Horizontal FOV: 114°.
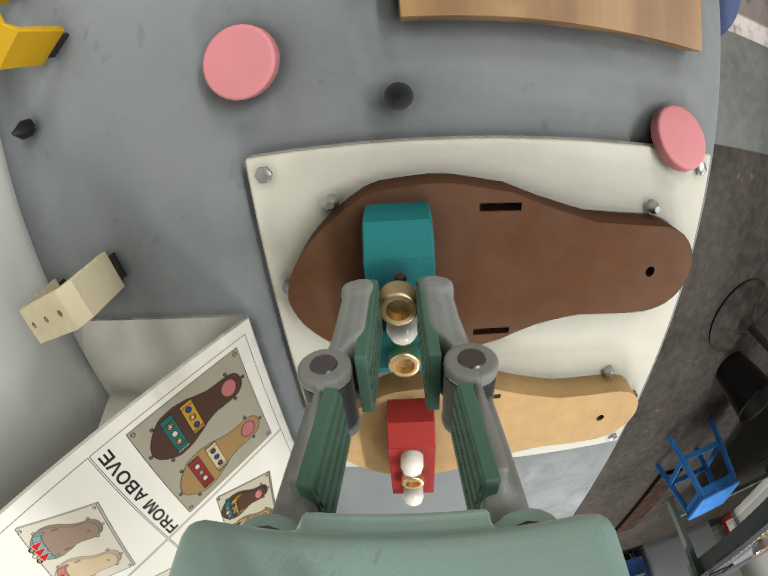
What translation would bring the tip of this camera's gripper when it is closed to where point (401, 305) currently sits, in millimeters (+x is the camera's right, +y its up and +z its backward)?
(1, 8, -10)

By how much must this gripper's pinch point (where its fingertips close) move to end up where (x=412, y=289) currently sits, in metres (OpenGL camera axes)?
(0.005, 0.014, -0.009)

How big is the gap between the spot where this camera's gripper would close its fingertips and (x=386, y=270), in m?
0.034

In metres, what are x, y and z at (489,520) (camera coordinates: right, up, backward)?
(0.017, -0.038, -0.054)

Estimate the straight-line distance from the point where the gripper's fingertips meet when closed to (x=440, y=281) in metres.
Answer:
0.022

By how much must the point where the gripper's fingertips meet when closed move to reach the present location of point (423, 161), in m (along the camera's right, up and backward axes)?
(0.015, 0.078, -0.050)

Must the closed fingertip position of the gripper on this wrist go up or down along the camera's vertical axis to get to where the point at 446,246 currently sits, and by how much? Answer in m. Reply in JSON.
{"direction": "up", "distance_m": 0.035}

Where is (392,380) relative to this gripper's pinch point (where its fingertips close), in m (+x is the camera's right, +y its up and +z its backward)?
(0.000, -0.047, -0.115)

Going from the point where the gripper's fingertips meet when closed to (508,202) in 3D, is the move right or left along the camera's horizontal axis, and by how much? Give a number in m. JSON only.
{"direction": "right", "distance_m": 0.054}

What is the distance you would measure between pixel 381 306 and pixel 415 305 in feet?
0.041

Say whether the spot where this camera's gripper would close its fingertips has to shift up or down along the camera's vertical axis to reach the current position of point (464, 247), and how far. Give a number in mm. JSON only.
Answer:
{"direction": "up", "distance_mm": 34}

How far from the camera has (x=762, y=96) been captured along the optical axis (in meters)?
0.751

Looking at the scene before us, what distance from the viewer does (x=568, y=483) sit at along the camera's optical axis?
1.195 ft

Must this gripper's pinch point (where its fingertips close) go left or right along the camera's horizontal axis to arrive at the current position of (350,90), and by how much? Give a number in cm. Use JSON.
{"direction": "left", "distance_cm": 2.2}

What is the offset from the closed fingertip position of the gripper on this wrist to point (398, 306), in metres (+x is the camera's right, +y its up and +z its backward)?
(0.000, 0.007, -0.010)

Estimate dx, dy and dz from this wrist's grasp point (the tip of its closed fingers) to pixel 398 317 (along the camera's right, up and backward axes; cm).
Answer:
(0.0, 0.3, -1.1)

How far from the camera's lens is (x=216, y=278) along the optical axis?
23.8 centimetres

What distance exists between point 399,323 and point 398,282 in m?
0.016

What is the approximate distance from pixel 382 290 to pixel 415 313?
15 millimetres

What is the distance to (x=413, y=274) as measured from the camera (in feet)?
0.532
